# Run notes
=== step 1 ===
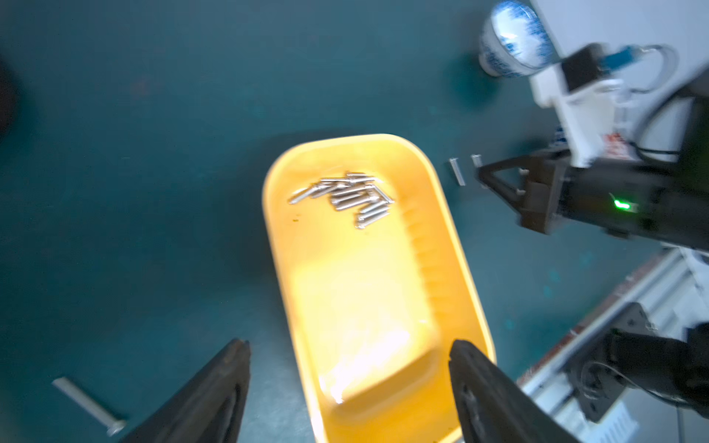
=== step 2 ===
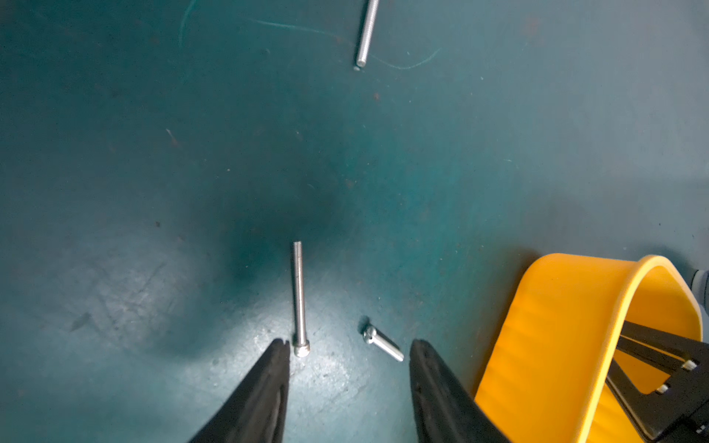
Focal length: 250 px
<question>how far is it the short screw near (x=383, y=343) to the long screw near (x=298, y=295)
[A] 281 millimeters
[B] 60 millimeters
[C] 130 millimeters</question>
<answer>B</answer>
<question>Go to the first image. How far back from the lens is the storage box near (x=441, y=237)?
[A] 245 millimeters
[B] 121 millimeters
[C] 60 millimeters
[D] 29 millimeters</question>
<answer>A</answer>
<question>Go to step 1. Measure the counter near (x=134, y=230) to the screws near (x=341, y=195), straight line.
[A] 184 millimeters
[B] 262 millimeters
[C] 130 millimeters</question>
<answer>A</answer>
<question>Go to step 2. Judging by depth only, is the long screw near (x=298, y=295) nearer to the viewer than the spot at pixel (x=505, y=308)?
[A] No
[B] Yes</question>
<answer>B</answer>
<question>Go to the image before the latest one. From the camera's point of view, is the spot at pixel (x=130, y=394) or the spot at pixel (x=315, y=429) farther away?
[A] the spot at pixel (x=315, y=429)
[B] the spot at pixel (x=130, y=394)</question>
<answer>B</answer>
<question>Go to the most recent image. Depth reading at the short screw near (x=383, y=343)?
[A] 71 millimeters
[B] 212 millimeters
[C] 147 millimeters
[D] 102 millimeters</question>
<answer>C</answer>
